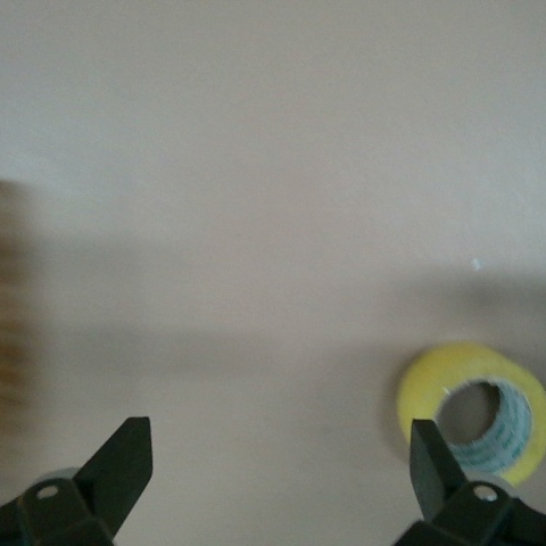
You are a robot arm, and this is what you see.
To center on the tape at (511,449), the arm must translate right.
Along the tool axis, the tape at (511,449) sits beyond the tool tip by 152 mm.
In the end effector frame, the vertical misalignment between the approach axis and the tape at (511,449) is 78 mm down.
